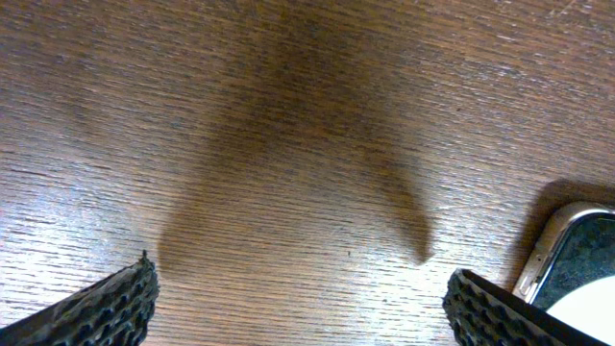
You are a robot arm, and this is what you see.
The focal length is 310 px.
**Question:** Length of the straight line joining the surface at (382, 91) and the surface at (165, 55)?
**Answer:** They're about 6.2 cm apart.

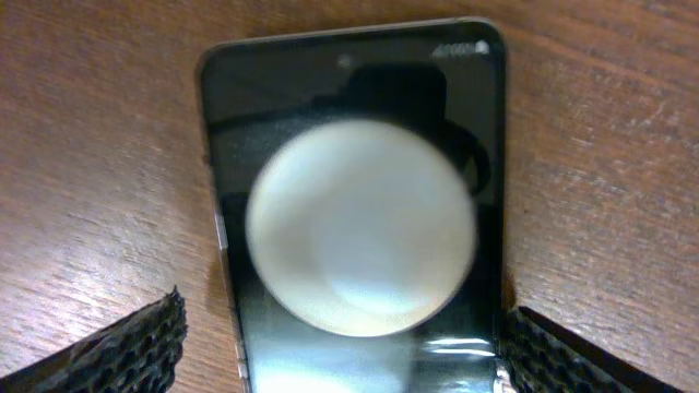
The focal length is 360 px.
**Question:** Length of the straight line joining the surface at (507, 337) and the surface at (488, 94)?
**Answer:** They're about 6.7 cm apart.

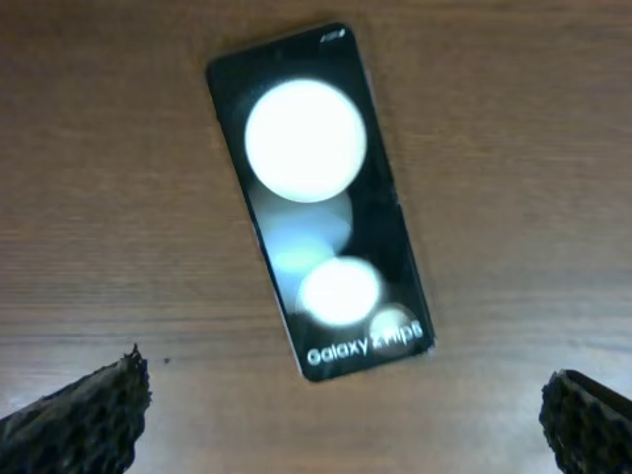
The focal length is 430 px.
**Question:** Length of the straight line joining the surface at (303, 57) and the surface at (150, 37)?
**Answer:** They're about 7.4 cm apart.

